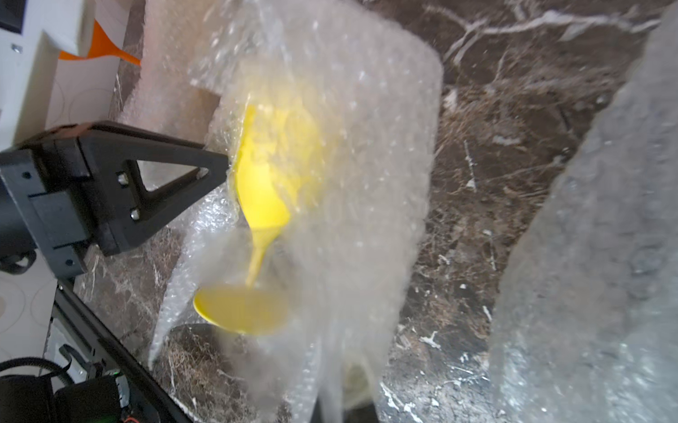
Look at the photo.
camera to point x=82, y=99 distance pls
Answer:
53.9cm
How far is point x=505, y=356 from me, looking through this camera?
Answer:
17.9cm
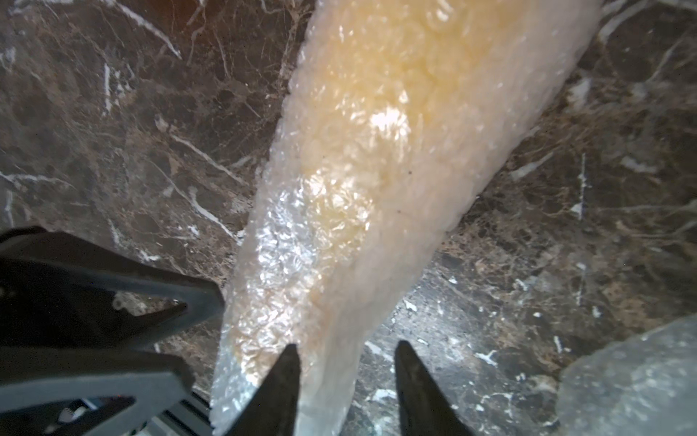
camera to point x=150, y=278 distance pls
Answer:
10.8cm
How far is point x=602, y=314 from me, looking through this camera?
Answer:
14.2cm
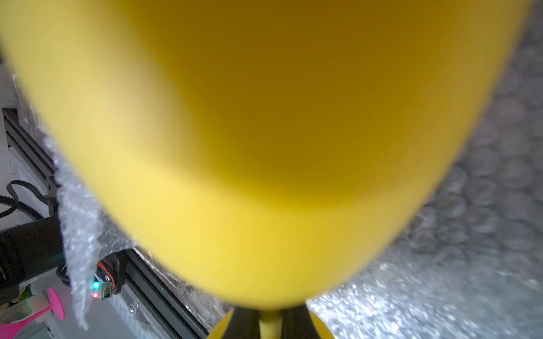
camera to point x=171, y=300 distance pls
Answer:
21.2cm
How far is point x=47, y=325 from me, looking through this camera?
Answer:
54.8cm
